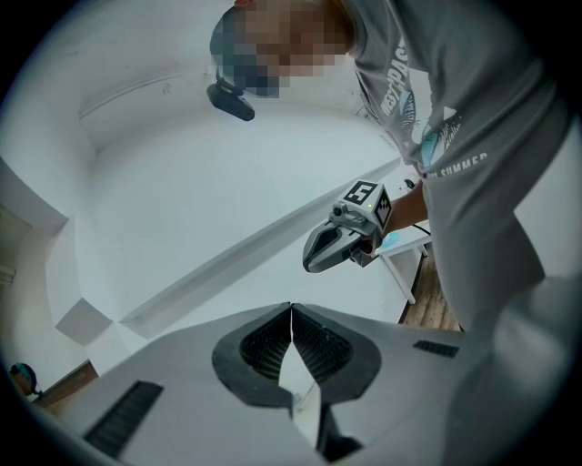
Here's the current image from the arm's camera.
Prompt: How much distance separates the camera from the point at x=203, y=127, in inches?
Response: approximately 31.3 in

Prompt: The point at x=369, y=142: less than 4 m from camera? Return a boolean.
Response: true

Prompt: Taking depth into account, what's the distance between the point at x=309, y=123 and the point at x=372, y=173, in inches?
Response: approximately 35.1 in

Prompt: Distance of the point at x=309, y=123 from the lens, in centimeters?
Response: approximately 122.3 cm

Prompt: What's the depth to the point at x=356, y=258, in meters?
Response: approximately 0.264 m

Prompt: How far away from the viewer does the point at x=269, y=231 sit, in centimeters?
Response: approximately 83.3 cm

